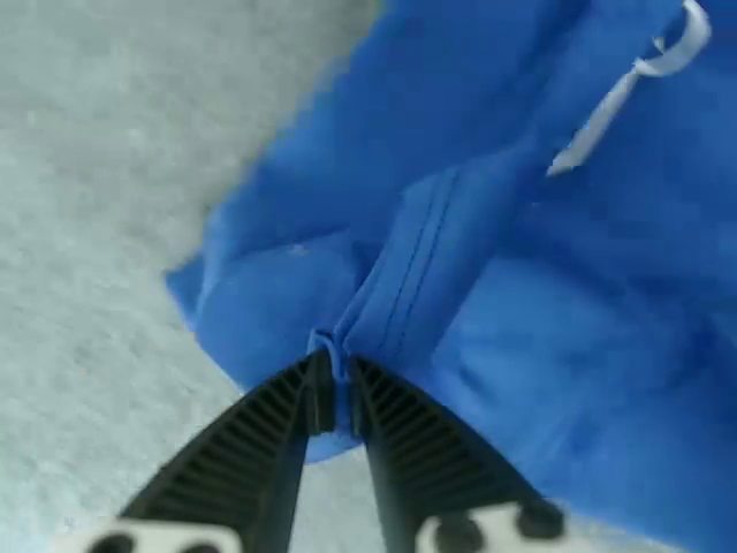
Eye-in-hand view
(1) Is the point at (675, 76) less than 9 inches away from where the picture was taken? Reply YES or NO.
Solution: YES
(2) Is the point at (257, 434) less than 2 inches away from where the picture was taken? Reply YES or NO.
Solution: NO
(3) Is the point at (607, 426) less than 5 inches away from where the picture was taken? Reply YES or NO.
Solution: NO
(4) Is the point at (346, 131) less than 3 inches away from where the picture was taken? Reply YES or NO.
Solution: NO
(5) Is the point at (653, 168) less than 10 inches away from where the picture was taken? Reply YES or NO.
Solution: YES
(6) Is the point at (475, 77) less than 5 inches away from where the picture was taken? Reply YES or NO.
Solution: NO
